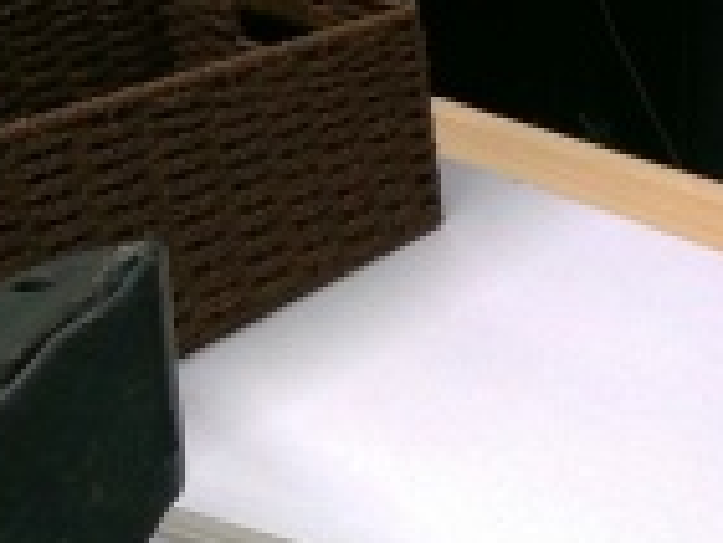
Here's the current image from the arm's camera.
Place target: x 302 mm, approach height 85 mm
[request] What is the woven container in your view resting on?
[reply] The brown woven basket is resting on a white surface with a light wooden edge.
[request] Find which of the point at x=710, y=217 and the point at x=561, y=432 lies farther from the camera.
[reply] The point at x=710, y=217
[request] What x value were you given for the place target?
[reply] 302 mm
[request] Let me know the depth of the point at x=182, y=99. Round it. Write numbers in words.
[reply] Forty-eight centimetres
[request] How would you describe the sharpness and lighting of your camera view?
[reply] The image is blurry and low in detail, with a bright white surface against a very dark background.
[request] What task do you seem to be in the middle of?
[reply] I may be reaching toward or working near a brown woven basket, but the exact task isn't clear.
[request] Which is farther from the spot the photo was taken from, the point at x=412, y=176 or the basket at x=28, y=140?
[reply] The point at x=412, y=176
